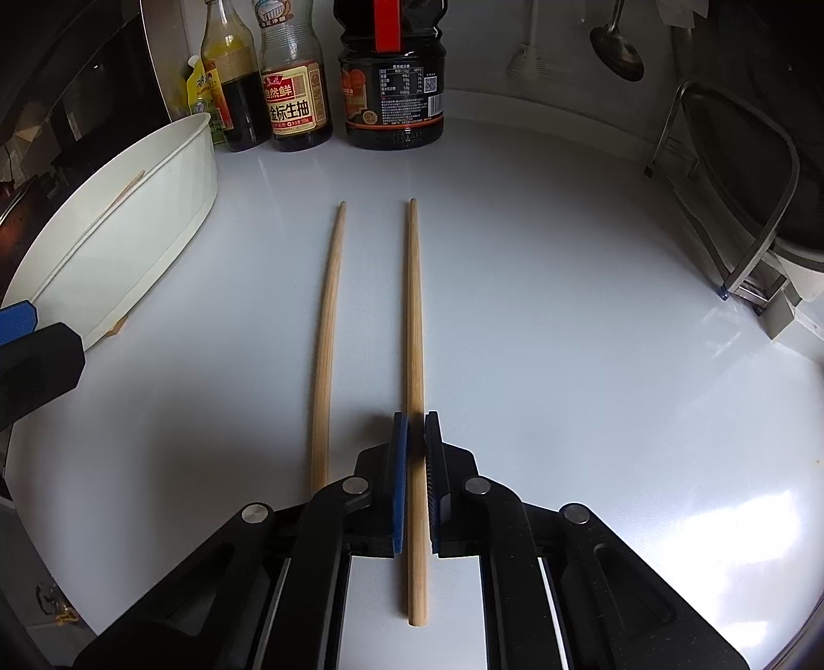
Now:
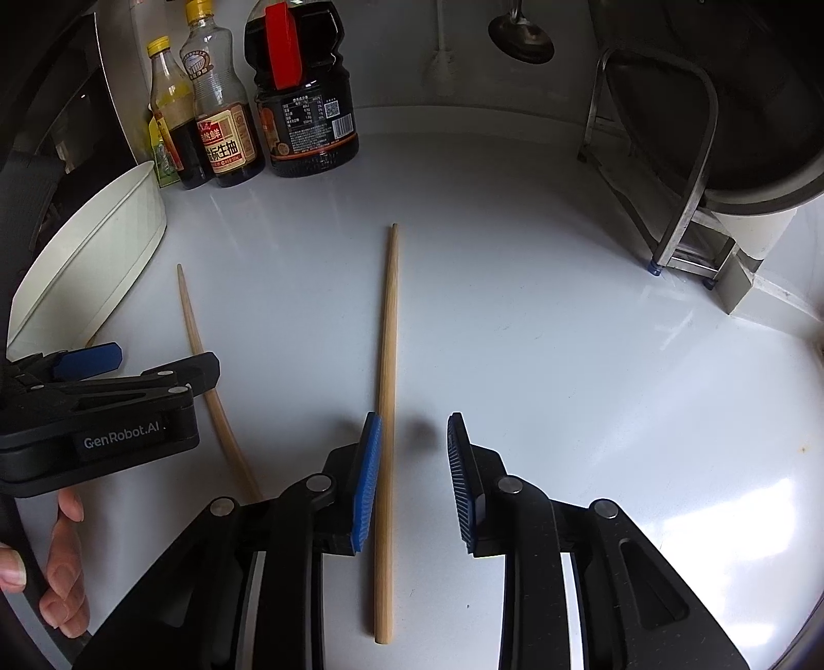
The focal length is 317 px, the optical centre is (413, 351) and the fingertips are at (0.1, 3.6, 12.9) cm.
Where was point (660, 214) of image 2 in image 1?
[720, 238]
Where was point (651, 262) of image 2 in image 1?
[721, 287]
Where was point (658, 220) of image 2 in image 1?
[724, 247]
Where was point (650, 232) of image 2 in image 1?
[723, 261]
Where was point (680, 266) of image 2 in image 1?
[742, 294]
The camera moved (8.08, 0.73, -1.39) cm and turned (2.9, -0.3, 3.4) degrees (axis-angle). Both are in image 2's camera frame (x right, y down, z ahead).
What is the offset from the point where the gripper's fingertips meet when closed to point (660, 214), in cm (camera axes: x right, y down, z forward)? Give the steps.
Match in image 1: (720, 238)
Lens distortion: too large to triangulate
Depth by eye ≈ 19.2 cm
Right of the camera ≈ 21.3 cm
Down from the camera ≈ -11.8 cm
From the fingertips = (right, down, depth) - fingertips = (21.3, -11.8, 19.2) - (0.1, 3.6, 12.9) = (21.2, -15.4, 6.3) cm
Between the fingers? no
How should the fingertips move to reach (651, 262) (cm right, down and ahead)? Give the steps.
Match in image 1: (721, 287)
Lens distortion: too large to triangulate
Depth by eye ≈ 18.5 cm
Right of the camera ≈ 18.2 cm
Down from the camera ≈ -6.8 cm
From the fingertips = (right, down, depth) - fingertips = (18.2, -6.8, 18.5) - (0.1, 3.6, 12.9) = (18.1, -10.4, 5.6) cm
Between the fingers? no
